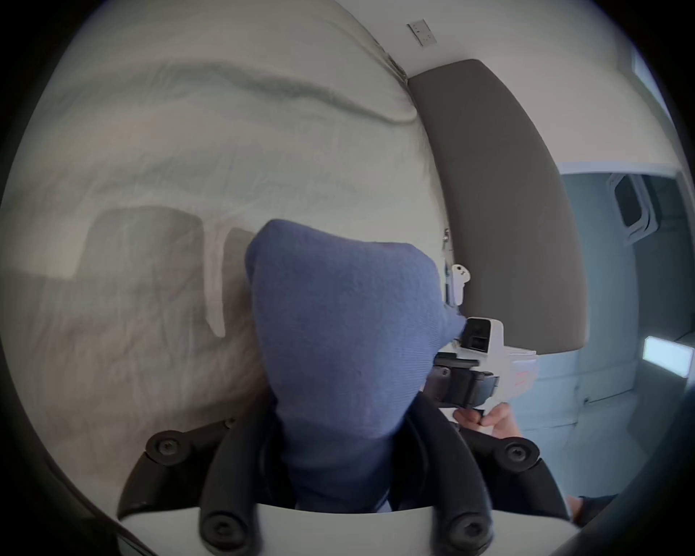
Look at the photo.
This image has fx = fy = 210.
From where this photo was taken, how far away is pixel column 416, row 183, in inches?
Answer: Somewhere near 13.7 in.
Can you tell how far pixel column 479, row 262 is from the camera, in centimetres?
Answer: It's roughly 58.7 cm from the lens.
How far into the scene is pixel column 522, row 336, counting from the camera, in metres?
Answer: Around 0.475 m.
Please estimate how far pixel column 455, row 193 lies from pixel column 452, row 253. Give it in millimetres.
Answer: About 236 mm, straight-line.
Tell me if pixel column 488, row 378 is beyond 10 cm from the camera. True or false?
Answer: True.
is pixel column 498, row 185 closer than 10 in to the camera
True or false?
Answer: False.
